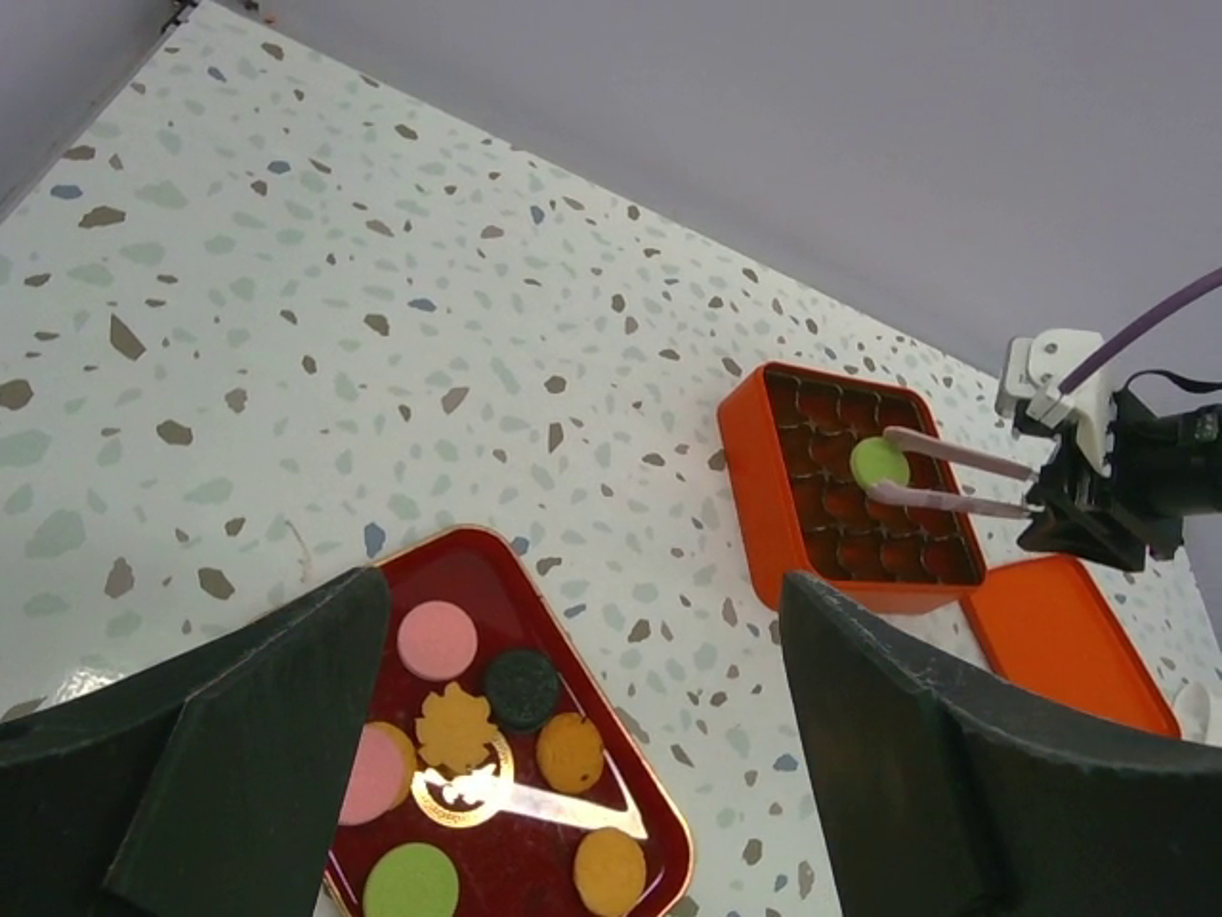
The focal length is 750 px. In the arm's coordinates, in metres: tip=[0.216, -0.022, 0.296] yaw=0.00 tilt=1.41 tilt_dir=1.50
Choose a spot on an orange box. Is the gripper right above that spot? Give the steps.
Orange box: at (791, 425)
Going straight down, the gripper lands at: (370, 783)
Offset right in the image ≈ 0.265 m
Offset up in the image ≈ 0.269 m
Image right, in the arm's axes = (cos(yaw), sin(yaw)) = (cos(0.00), sin(0.00)) = (1.000, 0.000)
Image up, in the arm's axes = (-sin(yaw), cos(yaw)) = (0.000, 1.000)
Move = offset right × image right + offset up × image up = 0.265 × (1.000, 0.000) + 0.269 × (0.000, 1.000) = (0.265, 0.269) m
Goal = tip + move = (0.216, -0.022) + (0.265, 0.269) = (0.481, 0.247) m
Length of the move = √(0.265² + 0.269²) = 0.378 m
Lined up (within 0.02 m)? 0.378 ≥ 0.02, so no
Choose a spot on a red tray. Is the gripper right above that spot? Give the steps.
Red tray: at (510, 858)
Going straight down, the gripper lands at: (370, 783)
Offset right in the image ≈ 0.078 m
Offset up in the image ≈ -0.029 m
Image right, in the arm's axes = (cos(yaw), sin(yaw)) = (cos(0.00), sin(0.00)) = (1.000, 0.000)
Image up, in the arm's axes = (-sin(yaw), cos(yaw)) = (0.000, 1.000)
Move = offset right × image right + offset up × image up = 0.078 × (1.000, 0.000) + (-0.029) × (0.000, 1.000) = (0.078, -0.029) m
Goal = tip + move = (0.216, -0.022) + (0.078, -0.029) = (0.294, -0.051) m
Length of the move = √(0.078² + (-0.029)²) = 0.083 m
Lined up (within 0.02 m)? 0.083 ≥ 0.02, so no
